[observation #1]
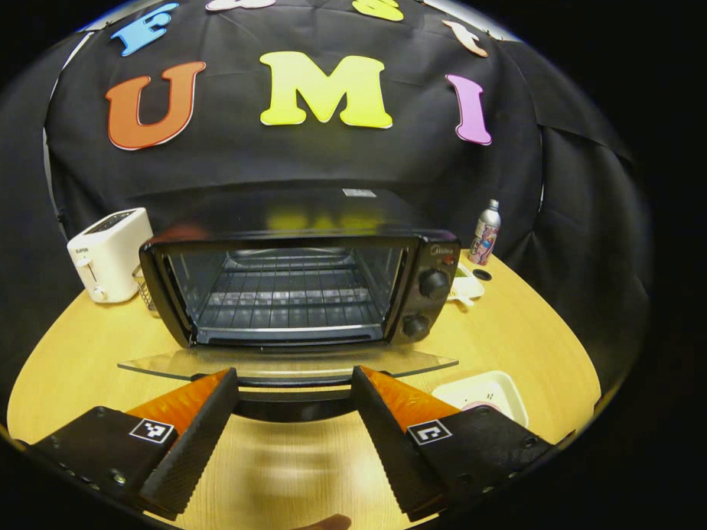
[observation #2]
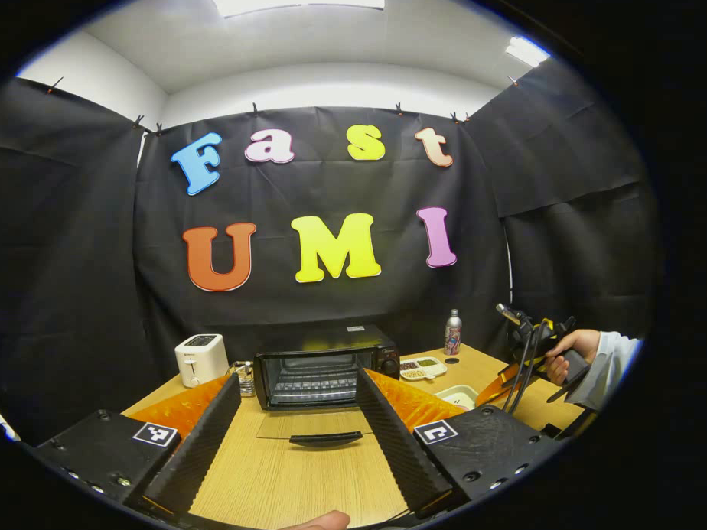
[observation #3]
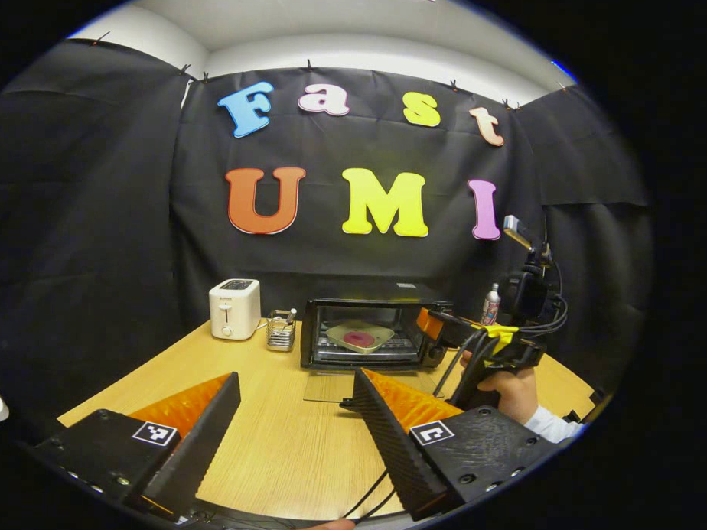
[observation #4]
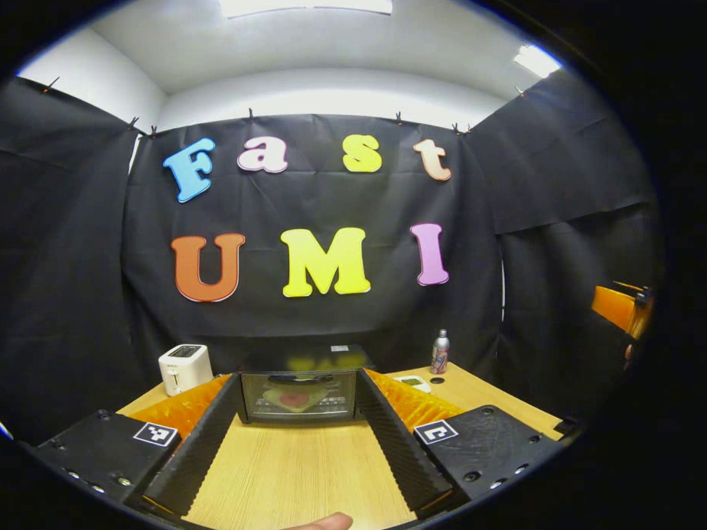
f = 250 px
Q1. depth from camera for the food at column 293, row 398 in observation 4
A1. 47 cm

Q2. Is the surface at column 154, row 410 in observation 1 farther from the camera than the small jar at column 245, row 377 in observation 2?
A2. no

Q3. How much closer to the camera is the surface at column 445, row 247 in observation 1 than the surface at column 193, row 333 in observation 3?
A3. 33 cm

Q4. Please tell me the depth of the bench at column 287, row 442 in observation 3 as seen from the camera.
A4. 26 cm

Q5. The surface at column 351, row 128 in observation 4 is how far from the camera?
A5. 107 cm

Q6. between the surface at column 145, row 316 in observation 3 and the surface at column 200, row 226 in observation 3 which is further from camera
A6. the surface at column 200, row 226 in observation 3

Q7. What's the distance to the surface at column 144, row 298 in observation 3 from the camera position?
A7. 62 cm

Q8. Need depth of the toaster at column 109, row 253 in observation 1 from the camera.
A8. 25 cm

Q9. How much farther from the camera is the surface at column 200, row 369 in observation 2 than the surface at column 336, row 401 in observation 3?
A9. 13 cm

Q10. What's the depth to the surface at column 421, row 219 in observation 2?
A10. 102 cm

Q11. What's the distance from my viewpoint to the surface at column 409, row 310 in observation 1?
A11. 26 cm

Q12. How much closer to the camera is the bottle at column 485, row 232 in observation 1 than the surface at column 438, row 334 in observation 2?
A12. 45 cm

